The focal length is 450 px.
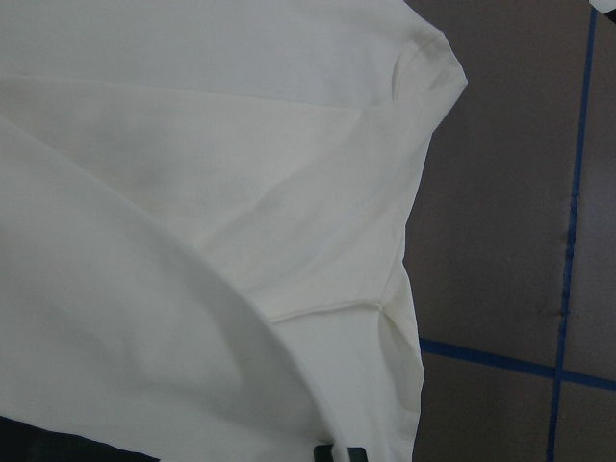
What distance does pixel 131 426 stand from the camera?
0.194 metres

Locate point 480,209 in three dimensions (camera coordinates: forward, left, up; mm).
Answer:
(377, -145, 20)

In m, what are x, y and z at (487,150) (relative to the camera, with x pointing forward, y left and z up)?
(0.389, -0.155, 0.072)

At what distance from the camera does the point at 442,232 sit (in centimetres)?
35.5

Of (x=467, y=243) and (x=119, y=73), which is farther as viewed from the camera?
(x=467, y=243)

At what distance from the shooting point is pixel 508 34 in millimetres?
417

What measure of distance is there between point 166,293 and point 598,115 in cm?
48.9

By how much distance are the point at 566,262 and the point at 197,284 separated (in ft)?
1.222

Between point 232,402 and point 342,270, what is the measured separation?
0.452ft

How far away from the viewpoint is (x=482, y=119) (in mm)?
389

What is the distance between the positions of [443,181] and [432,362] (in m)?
0.142

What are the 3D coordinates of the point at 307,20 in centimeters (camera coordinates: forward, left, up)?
(31.5, 0.1, 15.0)

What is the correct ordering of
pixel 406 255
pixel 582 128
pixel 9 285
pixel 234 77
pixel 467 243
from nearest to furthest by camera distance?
pixel 9 285, pixel 234 77, pixel 406 255, pixel 467 243, pixel 582 128

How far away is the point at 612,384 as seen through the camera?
0.440m

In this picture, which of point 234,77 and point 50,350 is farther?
point 234,77

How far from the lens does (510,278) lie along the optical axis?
15.21 inches

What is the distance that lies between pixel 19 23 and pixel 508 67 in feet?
1.258

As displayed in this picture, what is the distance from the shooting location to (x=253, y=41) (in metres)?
0.294

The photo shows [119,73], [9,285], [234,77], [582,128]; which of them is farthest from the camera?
[582,128]

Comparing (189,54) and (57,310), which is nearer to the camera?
(57,310)

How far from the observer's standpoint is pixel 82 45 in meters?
0.245

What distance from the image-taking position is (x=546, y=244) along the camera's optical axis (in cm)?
41.3

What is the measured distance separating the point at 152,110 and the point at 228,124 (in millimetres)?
45
